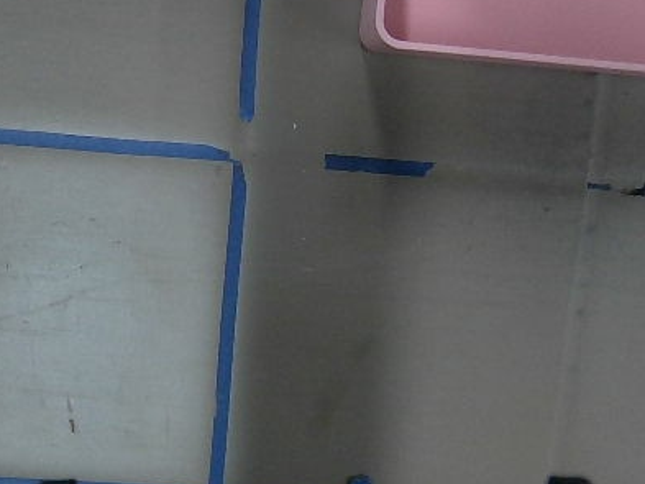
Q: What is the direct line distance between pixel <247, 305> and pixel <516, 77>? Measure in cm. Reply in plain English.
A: The direct distance between pixel <247, 305> and pixel <516, 77> works out to 23.6 cm.
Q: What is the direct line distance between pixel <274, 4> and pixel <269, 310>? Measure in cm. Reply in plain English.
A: The direct distance between pixel <274, 4> and pixel <269, 310> works out to 20.4 cm.
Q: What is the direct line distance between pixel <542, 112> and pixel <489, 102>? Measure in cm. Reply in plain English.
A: The direct distance between pixel <542, 112> and pixel <489, 102> works out to 3.7 cm.
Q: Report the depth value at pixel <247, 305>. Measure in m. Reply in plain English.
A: The distance from the camera to pixel <247, 305> is 0.518 m.
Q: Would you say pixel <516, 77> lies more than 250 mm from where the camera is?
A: Yes
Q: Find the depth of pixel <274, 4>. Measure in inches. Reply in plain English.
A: Pixel <274, 4> sits 19.3 in from the camera.
